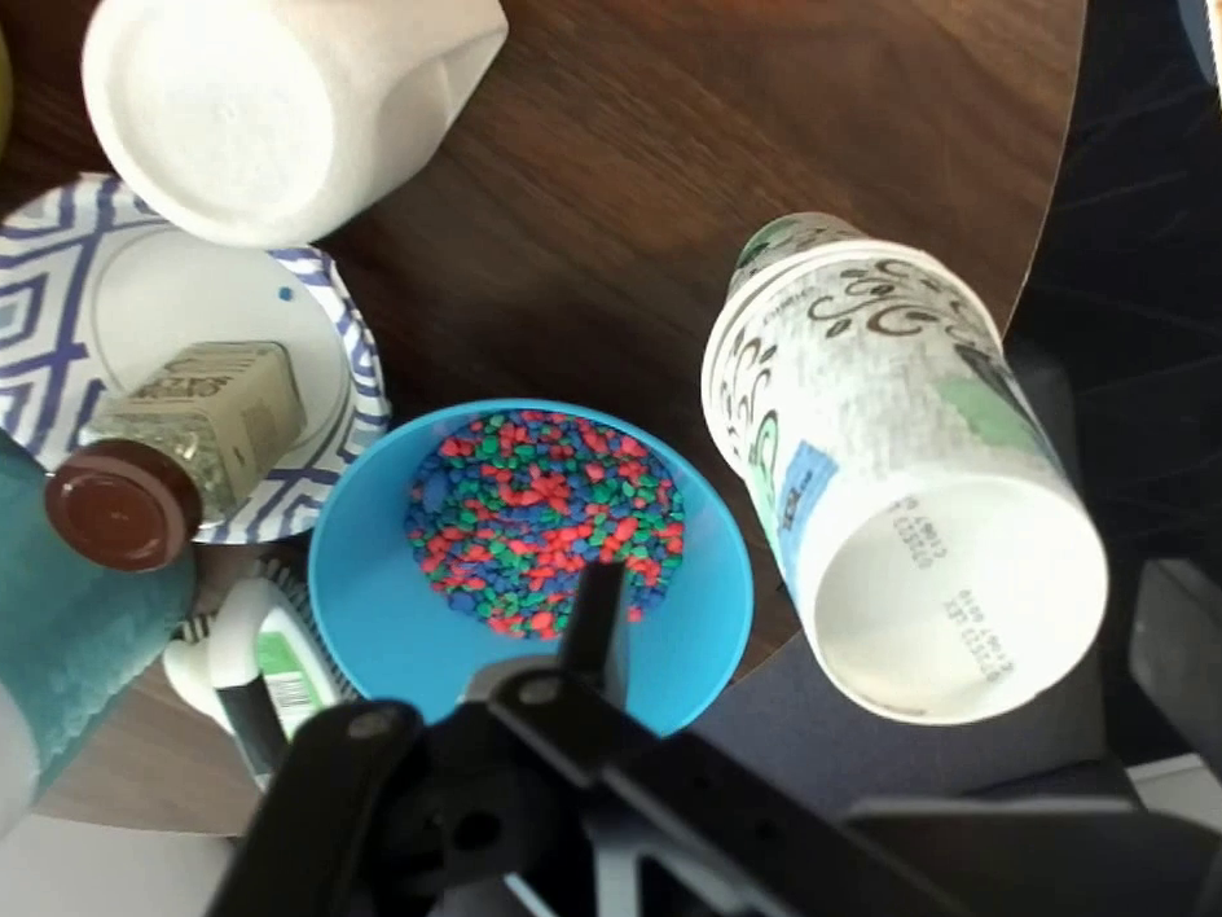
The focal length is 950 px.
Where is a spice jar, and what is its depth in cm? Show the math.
Location: (193, 435)
Edges: (65, 538), (288, 363)
Span in pixels = √((288 − 65)² + (538 − 363)²) = 283 px
Real span ≈ 10.6 cm
Distance from the camera = focal length × real span ÷ span in pixels = 950 × 10.6 ÷ 283 = 35.6 cm
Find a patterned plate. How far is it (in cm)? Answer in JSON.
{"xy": [101, 289], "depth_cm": 37.2}
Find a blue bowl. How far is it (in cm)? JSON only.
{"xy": [407, 645], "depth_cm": 41.2}
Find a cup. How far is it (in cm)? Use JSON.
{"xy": [878, 435], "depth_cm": 20.0}
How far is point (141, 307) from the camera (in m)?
0.379
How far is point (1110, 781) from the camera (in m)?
1.442
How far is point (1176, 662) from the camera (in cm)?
14.9
